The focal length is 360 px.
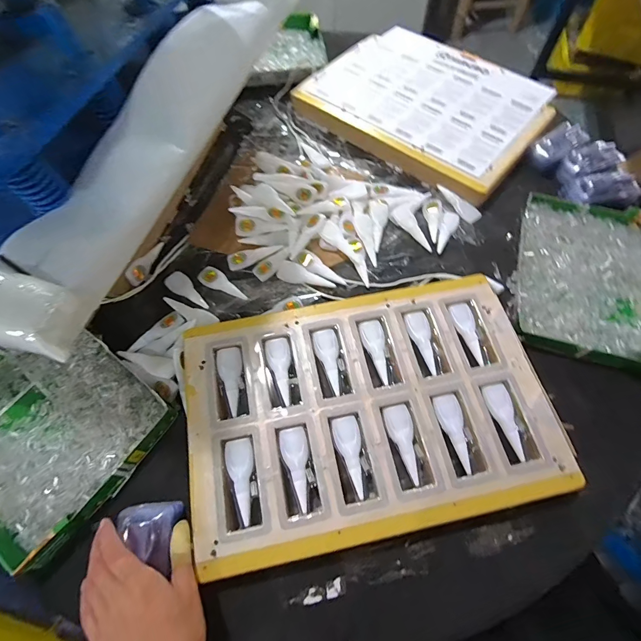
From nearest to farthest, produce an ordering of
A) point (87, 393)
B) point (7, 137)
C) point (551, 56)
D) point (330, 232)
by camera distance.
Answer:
point (7, 137) < point (87, 393) < point (330, 232) < point (551, 56)

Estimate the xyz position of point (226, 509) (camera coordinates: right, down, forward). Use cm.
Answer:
(-9.9, 19.8, 37.2)

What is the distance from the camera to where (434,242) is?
55.9 centimetres

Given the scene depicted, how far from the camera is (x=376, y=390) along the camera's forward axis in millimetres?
427

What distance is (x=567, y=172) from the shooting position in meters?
0.605

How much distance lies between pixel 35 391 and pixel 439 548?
0.535m

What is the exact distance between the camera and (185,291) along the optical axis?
519mm

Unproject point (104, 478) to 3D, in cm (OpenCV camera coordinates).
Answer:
(-24.5, 17.9, 40.4)

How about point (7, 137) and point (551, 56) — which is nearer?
point (7, 137)

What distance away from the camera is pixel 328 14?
207.9 centimetres

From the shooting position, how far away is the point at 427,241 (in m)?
0.560

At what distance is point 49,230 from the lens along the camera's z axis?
348mm

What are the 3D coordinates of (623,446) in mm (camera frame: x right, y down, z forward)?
(395, 165, 465)

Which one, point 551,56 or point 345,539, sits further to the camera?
point 551,56

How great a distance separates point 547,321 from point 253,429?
1.380 feet

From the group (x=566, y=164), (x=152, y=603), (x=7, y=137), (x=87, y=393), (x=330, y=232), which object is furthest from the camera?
(x=566, y=164)

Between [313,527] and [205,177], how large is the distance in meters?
0.571

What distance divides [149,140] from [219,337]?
0.255 m

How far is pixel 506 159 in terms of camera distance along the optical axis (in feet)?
2.000

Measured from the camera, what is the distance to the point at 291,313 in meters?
0.471

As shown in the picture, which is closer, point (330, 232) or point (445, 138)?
point (330, 232)

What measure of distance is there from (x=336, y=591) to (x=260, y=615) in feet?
0.263

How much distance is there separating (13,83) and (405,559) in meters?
0.641
